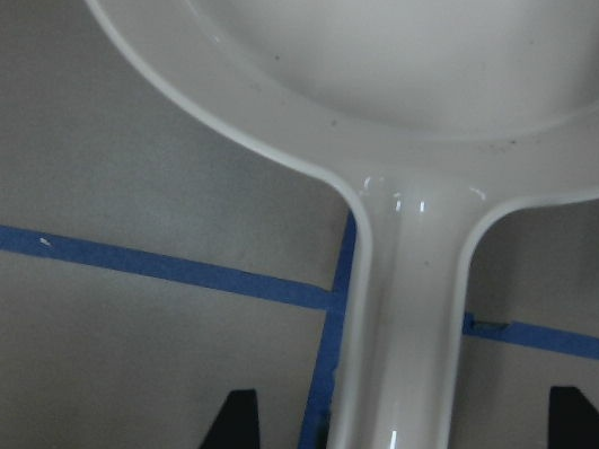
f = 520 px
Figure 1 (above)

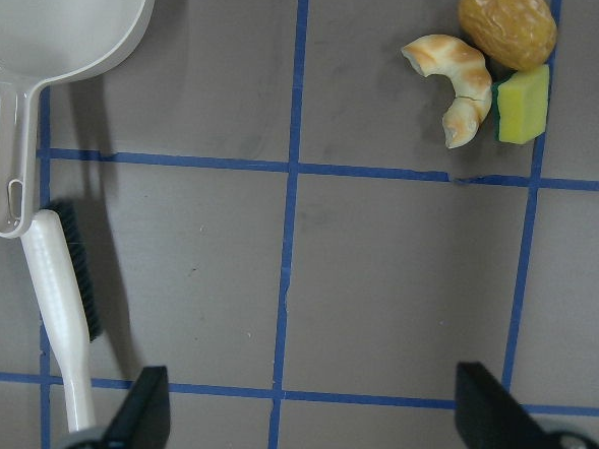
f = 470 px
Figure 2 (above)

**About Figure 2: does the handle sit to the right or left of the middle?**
Left

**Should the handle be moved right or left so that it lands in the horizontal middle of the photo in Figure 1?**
Left

